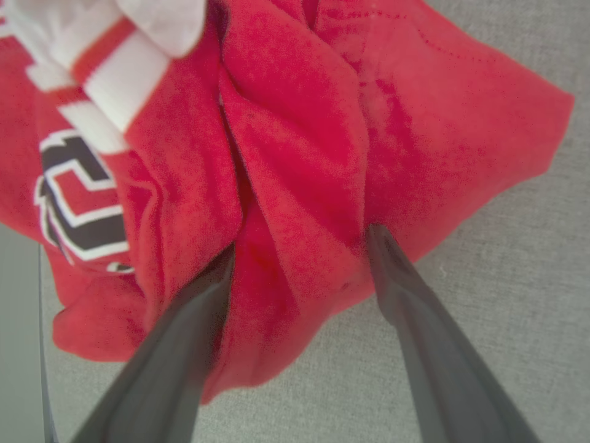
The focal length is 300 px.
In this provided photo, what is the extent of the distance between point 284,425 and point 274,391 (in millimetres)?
19

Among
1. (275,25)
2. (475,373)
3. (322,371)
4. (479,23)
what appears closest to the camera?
(475,373)

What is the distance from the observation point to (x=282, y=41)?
84mm

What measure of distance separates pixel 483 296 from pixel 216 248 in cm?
10.7

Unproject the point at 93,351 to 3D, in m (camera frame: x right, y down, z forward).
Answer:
(-0.079, 0.051, 0.122)

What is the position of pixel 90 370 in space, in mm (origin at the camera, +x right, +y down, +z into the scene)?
(-110, 80, 167)

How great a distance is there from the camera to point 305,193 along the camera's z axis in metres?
0.09

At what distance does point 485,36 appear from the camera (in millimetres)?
105

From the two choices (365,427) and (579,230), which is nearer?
(579,230)

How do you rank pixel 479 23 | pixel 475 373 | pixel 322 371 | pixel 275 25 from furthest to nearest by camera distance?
1. pixel 322 371
2. pixel 479 23
3. pixel 275 25
4. pixel 475 373

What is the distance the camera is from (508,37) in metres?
0.10

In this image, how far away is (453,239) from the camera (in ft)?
0.38

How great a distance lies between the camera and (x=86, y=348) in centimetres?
12.3

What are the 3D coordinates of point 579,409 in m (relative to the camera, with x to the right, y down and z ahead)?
(0.123, 0.082, 0.116)

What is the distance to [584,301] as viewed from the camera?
0.11m

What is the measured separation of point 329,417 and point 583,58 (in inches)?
7.35

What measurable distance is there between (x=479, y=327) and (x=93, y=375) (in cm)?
19.4

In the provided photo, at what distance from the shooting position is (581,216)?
0.346 feet

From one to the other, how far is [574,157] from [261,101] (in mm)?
119

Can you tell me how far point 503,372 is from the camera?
0.395 ft

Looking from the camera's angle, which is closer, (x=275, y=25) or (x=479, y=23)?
(x=275, y=25)

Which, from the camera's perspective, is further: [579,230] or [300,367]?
[300,367]

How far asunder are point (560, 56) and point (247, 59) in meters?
0.12
